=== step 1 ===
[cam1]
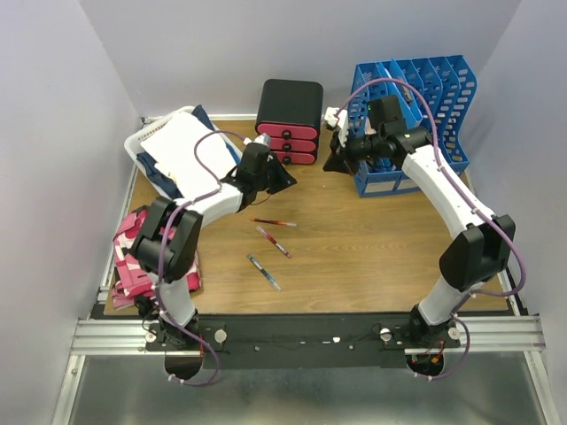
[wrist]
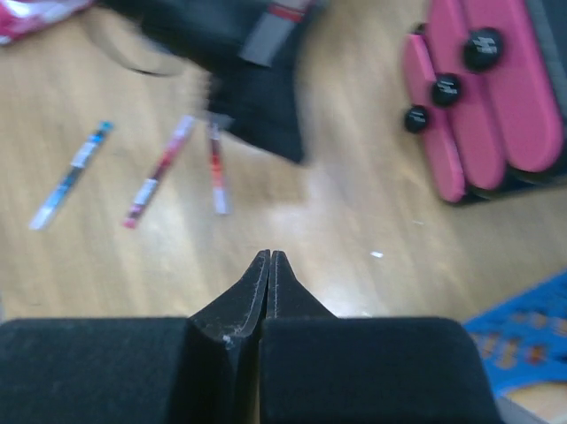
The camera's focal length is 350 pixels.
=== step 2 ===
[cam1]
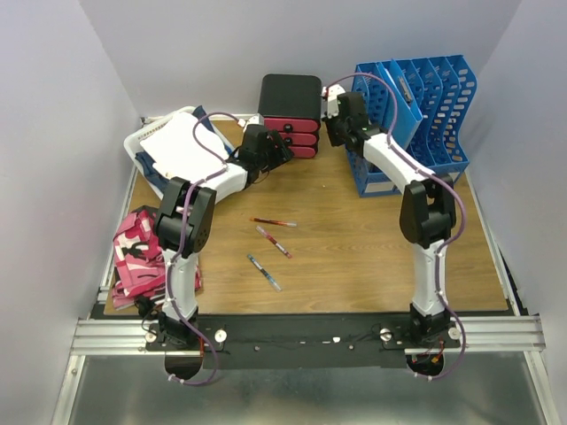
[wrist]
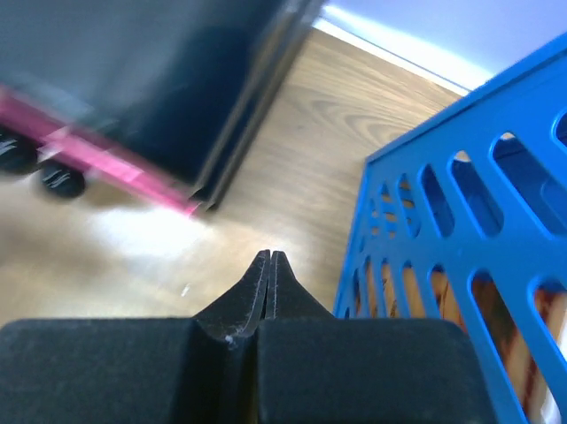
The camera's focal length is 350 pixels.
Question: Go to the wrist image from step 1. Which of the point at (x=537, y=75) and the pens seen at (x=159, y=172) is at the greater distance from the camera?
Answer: The pens seen at (x=159, y=172), it's more distant.

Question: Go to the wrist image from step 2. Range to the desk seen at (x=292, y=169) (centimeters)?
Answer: 27.9 cm, roughly.

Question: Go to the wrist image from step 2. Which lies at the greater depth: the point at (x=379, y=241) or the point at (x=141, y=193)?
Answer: The point at (x=141, y=193) is further.

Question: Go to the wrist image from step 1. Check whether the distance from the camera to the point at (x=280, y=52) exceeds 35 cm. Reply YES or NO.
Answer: NO

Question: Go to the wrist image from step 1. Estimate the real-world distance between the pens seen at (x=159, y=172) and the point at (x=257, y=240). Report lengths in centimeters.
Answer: About 13.3 cm.

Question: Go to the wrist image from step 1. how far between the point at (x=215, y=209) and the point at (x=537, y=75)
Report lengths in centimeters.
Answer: Looks like 29.9 cm.

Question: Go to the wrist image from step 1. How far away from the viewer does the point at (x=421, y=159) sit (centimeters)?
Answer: About 38.7 cm.

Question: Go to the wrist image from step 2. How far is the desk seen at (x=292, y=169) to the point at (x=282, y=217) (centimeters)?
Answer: roughly 4.0 cm

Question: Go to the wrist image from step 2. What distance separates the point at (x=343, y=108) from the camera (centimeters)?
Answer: Depth: 28.8 cm.

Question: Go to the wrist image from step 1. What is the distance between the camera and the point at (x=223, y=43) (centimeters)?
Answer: Depth: 20.1 cm.

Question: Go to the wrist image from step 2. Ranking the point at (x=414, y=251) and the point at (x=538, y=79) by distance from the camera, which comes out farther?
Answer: That would be the point at (x=414, y=251).

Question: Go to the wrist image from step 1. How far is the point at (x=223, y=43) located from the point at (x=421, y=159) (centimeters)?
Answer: 26.7 cm

